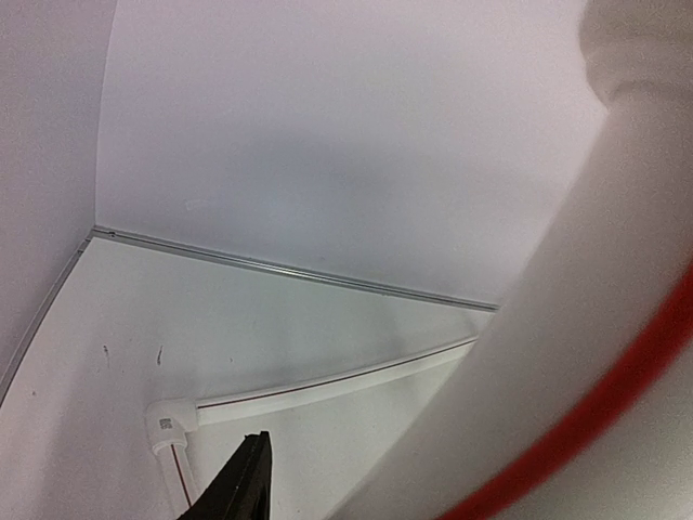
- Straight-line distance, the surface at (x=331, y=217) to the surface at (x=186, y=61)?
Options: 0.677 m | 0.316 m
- 0.316 m
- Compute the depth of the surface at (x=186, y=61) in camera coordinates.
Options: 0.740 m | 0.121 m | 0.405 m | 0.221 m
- 0.405 m
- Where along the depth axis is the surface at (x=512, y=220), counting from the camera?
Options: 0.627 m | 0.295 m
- 0.627 m
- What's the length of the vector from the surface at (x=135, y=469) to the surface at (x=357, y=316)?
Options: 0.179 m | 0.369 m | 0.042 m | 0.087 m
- 0.369 m
